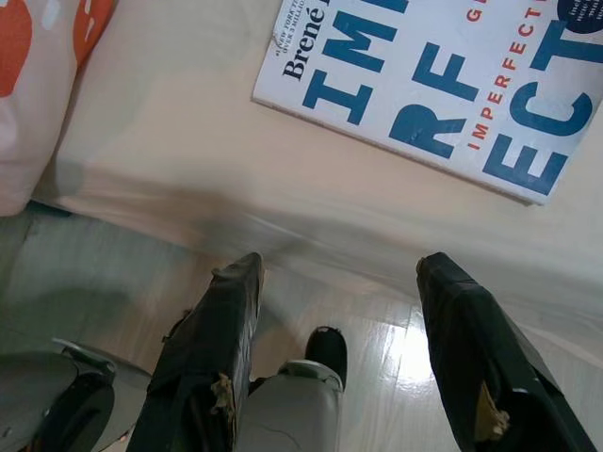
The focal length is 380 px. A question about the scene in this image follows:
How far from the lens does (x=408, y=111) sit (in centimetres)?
23.7

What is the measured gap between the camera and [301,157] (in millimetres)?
248

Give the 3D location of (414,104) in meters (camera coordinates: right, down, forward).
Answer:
(0.070, -0.073, 0.237)

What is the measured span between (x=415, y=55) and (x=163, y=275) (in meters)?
0.630

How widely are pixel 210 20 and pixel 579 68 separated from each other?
0.770ft

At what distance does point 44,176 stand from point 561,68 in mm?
368

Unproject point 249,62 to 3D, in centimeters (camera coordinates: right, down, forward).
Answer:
(-3.5, -10.8, 25.8)

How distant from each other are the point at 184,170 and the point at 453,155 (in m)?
0.177

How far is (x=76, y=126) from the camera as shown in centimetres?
26.8

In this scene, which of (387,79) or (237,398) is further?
(387,79)

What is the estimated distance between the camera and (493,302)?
7.7 centimetres

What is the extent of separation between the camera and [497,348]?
6.7cm

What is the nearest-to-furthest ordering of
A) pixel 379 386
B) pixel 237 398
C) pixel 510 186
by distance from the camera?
pixel 237 398 < pixel 510 186 < pixel 379 386

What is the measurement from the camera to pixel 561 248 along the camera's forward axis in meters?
0.230

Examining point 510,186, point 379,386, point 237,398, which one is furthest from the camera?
point 379,386

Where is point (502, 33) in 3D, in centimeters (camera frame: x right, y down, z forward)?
(11.9, -11.2, 22.6)

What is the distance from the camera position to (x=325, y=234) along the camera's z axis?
0.279 m

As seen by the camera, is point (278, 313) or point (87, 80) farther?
point (278, 313)

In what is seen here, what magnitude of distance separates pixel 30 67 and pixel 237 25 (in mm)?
133

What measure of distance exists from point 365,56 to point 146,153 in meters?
0.158

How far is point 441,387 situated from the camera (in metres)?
0.086

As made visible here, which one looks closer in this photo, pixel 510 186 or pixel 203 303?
pixel 203 303

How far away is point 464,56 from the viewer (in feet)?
0.755
